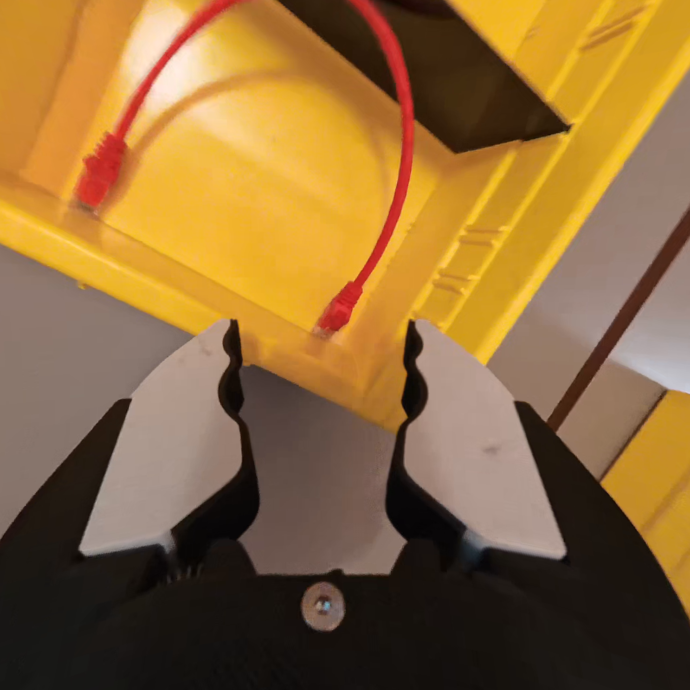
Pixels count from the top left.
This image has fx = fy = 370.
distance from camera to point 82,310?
about 19.2 cm
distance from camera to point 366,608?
about 5.0 cm
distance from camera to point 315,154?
about 19.9 cm
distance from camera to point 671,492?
about 29.2 cm
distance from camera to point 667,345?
about 31.5 cm
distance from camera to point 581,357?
about 29.5 cm
